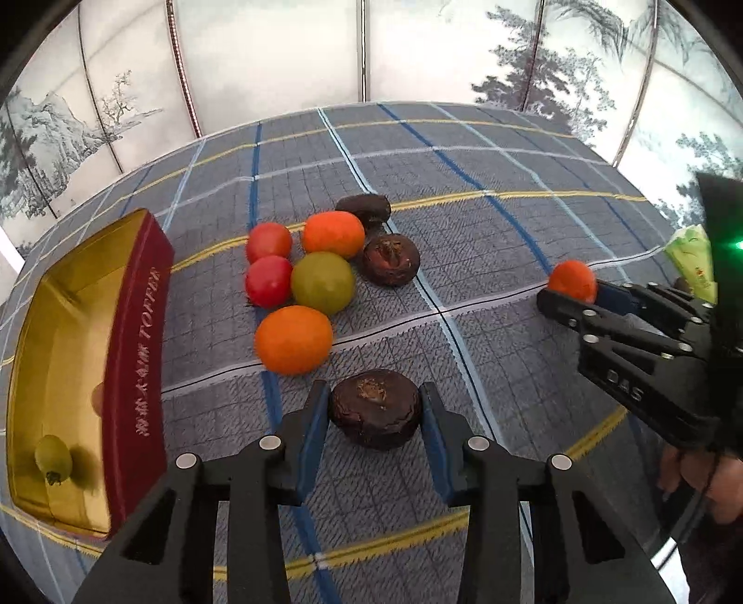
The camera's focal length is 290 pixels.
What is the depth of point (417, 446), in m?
0.126
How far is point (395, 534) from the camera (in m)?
0.103
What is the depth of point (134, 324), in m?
0.125
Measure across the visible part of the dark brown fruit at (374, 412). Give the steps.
Real span ≈ 3.3 cm
Opposite edges: (365, 447), (386, 368)
Apparent span = √((386 - 365)² + (447 - 368)²) = 82 px
